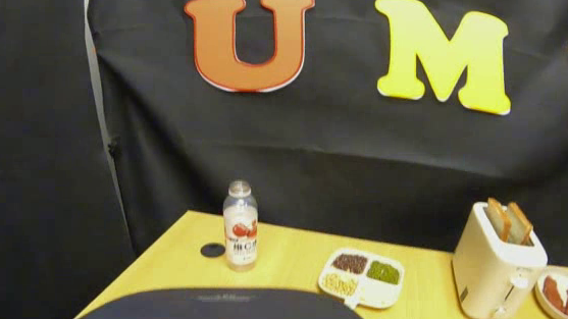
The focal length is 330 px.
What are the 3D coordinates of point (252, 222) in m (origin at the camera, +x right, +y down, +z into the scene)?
(-0.052, 0.120, 0.534)

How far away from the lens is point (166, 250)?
60.6 cm

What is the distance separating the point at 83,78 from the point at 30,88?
0.17 meters

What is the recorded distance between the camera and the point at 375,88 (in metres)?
0.69

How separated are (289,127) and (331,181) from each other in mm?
169

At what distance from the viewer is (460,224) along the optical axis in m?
0.70

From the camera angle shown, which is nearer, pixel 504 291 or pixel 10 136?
pixel 504 291

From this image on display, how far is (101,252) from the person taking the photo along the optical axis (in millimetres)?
890

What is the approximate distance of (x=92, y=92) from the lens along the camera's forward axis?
0.80 metres

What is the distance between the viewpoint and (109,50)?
0.75 m

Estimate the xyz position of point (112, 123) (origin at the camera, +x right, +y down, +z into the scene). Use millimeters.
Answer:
(-478, -132, 832)

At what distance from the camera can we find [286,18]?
2.257ft

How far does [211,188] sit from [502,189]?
2.367 feet

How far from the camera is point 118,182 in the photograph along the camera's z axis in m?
0.91

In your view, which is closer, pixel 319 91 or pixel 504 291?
pixel 504 291

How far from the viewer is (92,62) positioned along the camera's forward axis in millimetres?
782

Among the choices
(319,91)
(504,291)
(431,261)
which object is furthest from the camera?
(319,91)

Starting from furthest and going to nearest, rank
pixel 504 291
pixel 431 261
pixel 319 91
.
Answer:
pixel 319 91
pixel 431 261
pixel 504 291

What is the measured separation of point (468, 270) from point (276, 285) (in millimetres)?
339

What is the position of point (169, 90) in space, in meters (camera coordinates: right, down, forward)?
(-0.275, -0.205, 0.762)

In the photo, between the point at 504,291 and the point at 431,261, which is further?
the point at 431,261

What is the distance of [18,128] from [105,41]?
35.4cm

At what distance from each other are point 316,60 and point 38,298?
1.04m
